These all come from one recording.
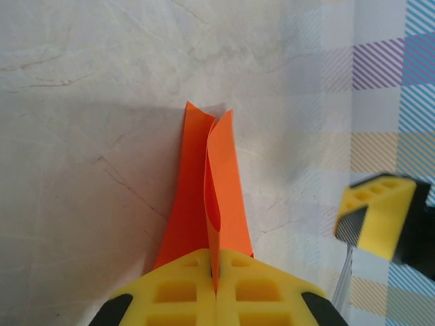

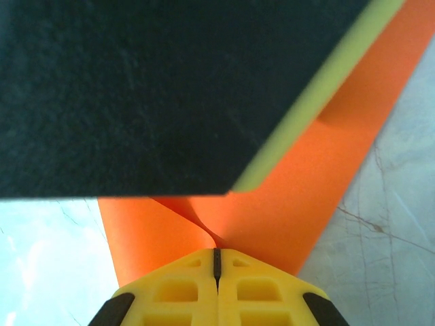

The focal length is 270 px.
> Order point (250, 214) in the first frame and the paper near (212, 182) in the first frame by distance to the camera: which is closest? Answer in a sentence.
Of point (250, 214) in the first frame and the paper near (212, 182) in the first frame, nearest the camera position is the paper near (212, 182) in the first frame.
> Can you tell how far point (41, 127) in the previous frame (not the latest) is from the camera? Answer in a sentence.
Point (41, 127) in the previous frame (not the latest) sits 0.070 m from the camera.
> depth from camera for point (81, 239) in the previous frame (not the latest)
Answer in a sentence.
Along the camera's viewing axis, point (81, 239) in the previous frame (not the latest) is 0.080 m out.
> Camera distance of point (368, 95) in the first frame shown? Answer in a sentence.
Relative to the camera, point (368, 95) in the first frame shown sits at a depth of 0.540 m.
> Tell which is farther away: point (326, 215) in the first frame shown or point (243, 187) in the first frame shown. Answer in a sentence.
Between point (326, 215) in the first frame shown and point (243, 187) in the first frame shown, the object deeper in the scene is point (326, 215) in the first frame shown.
